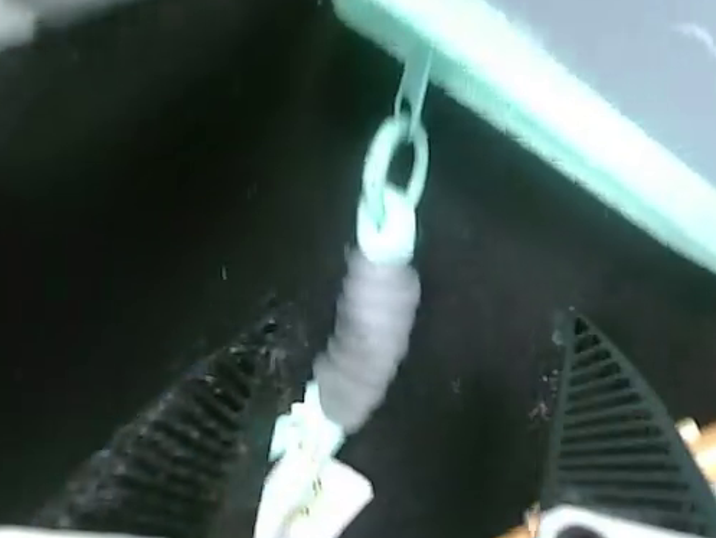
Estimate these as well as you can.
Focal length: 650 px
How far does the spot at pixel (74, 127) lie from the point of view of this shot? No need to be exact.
14 cm
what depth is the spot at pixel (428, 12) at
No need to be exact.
14 cm
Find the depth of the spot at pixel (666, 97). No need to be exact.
15 cm
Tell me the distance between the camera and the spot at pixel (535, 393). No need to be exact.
16 cm
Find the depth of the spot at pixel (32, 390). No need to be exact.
15 cm
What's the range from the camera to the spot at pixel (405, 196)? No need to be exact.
15 cm
